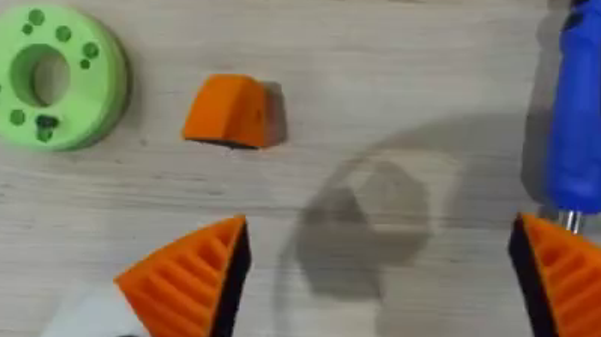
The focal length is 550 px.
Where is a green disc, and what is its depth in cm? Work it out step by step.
Location: (42, 30)
Endpoints: (49, 5), (49, 149)
Apparent size = 149 - 5 = 144 px
True size ≈ 8.6 cm
Depth = focal length · true size / apparent size = 550 · 8.6 / 144 = 32.8 cm
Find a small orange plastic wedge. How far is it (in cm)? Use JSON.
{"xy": [226, 122], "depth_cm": 26.4}
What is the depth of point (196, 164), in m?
0.349
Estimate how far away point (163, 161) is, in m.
0.349
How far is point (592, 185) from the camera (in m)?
0.297
